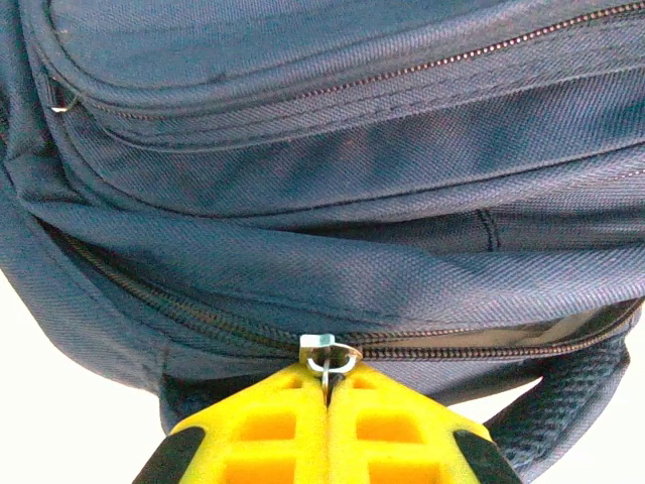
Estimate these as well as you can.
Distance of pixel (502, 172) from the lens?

9.0 cm

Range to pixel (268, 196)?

9.9 cm

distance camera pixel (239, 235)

9.7 cm

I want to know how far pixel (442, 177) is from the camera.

9.2 cm

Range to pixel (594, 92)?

8.7 cm

